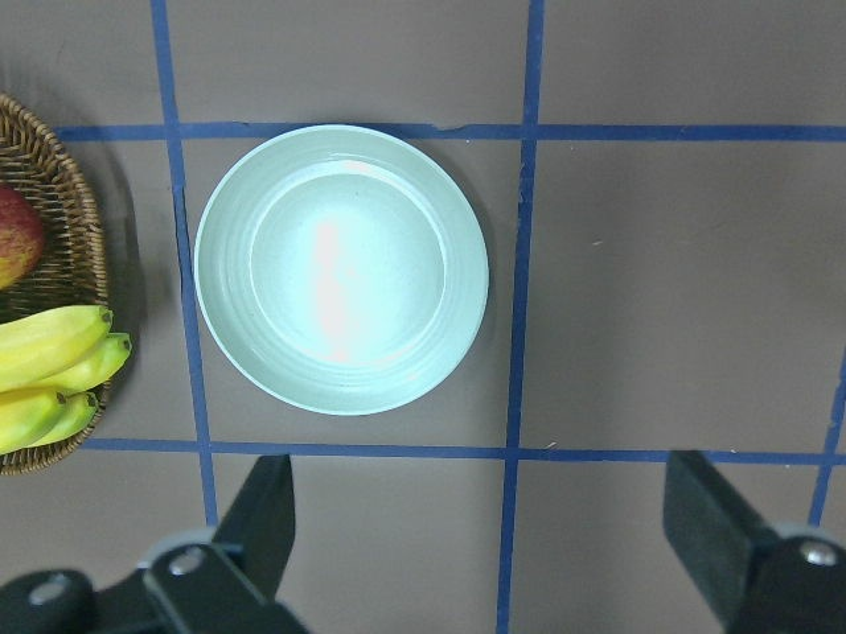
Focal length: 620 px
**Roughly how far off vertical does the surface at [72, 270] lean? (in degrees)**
65

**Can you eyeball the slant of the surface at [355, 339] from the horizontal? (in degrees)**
2

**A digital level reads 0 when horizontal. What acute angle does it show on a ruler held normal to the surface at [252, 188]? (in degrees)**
59

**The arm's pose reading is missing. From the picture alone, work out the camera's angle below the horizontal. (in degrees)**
73

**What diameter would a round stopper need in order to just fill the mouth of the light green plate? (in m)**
0.186

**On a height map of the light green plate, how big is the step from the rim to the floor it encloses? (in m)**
0.019

